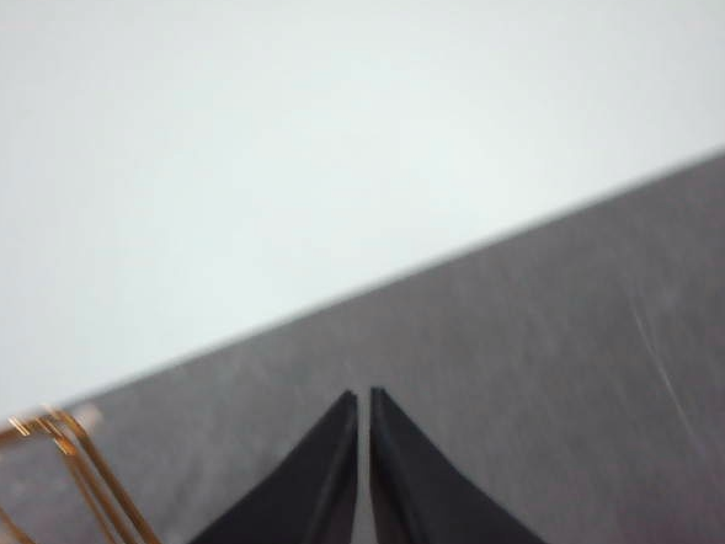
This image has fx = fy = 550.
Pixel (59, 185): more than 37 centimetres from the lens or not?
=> Yes
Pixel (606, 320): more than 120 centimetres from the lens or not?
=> No
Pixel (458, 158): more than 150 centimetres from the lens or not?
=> No
